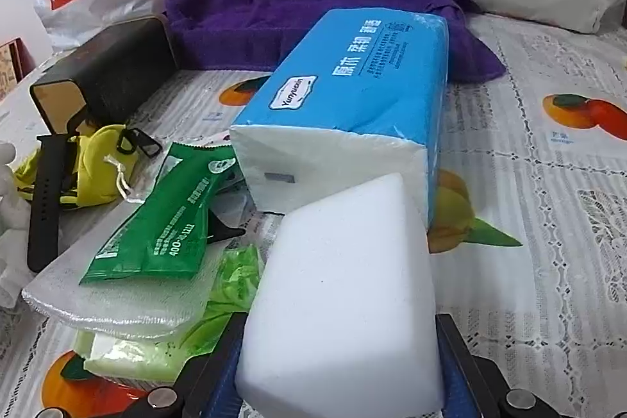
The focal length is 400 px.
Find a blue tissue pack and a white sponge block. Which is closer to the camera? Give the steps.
Blue tissue pack: pixel (349, 110), depth ≈ 16.0 cm
White sponge block: pixel (338, 347), depth ≈ 8.9 cm
Depths: 8.9 < 16.0
Answer: white sponge block
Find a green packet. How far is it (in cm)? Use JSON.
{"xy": [160, 240], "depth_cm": 14.8}
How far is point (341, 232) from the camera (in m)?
0.122
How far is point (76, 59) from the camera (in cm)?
25.1
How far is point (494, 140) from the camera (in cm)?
23.1
